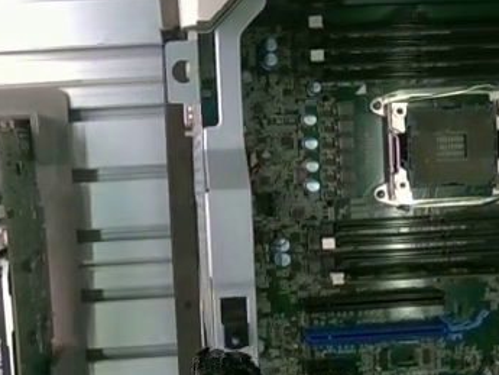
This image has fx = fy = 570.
Along the viewing direction, how far away is the motherboard at (433, 209)? No need to be exact. Tell me briefly. Answer: Around 374 mm.
distance the motherboard at (433, 209) and the gpu at (33, 268)
No need to be exact. Tell me briefly. Answer: About 249 mm.
Report the point-to-point distance between the spot at pixel (261, 320) and the spot at pixel (16, 33). No need to be exact. Tell me briefly. Answer: About 245 mm.
